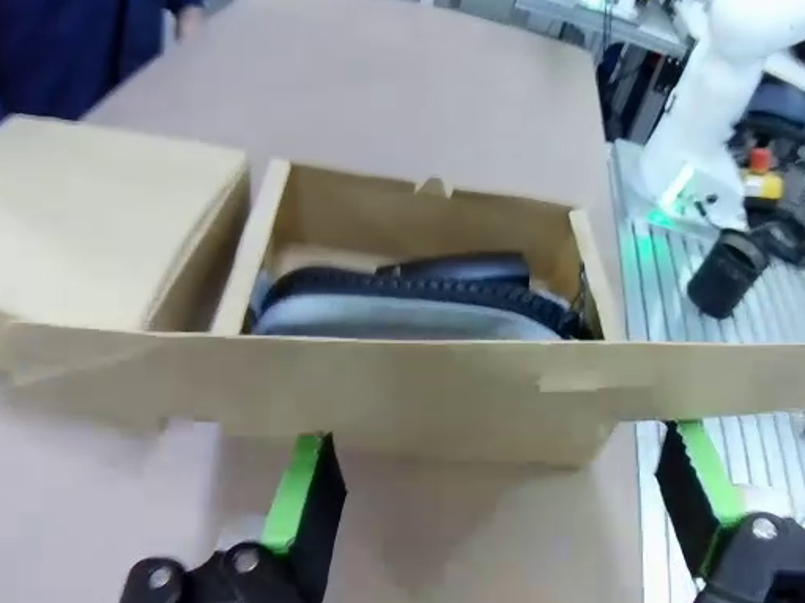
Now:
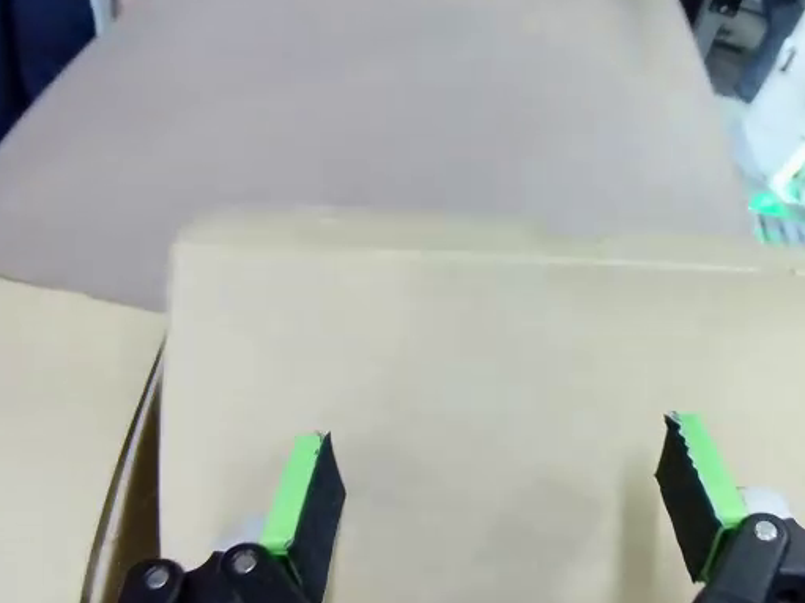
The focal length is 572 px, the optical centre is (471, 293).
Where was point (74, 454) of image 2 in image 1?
[196, 191]
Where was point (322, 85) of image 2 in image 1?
[327, 95]
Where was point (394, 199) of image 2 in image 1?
[368, 156]
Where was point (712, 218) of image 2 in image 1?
[581, 189]
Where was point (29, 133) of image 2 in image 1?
[123, 98]
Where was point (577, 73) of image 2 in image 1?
[500, 103]
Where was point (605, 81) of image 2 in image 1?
[520, 109]
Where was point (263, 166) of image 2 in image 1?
[288, 132]
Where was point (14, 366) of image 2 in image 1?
[161, 161]
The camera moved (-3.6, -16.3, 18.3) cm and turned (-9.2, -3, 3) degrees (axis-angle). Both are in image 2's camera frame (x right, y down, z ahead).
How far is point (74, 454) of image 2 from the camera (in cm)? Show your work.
Match in image 1: (196, 191)
Lens distortion: too large to triangulate
Depth ≈ 14.9 cm
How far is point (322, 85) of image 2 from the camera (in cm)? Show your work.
Match in image 1: (327, 95)
Lens distortion: too large to triangulate
Depth ≈ 41.3 cm
